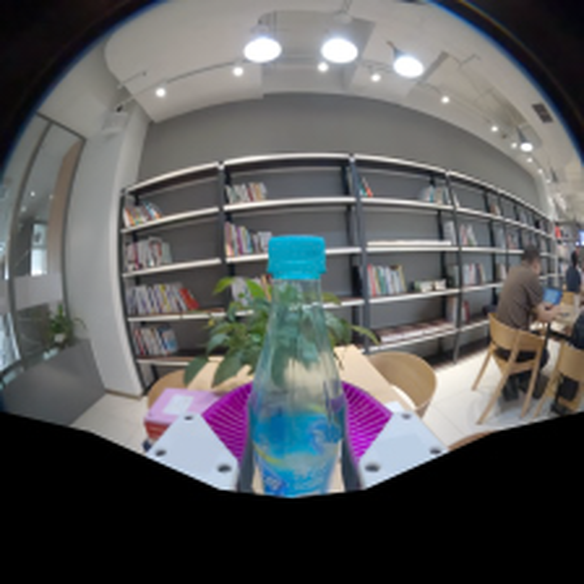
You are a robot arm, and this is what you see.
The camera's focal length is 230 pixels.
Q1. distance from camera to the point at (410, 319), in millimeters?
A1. Around 2125 millimeters.

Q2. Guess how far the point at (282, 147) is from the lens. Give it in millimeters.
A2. 1889 millimeters, roughly.

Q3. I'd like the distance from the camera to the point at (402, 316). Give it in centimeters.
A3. It's 211.5 centimeters away.

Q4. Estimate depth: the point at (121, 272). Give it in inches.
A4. The point at (121, 272) sits about 65.3 inches away.

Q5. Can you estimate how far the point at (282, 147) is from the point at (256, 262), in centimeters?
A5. That's roughly 116.2 centimeters.

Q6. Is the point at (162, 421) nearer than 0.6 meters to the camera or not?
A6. Yes

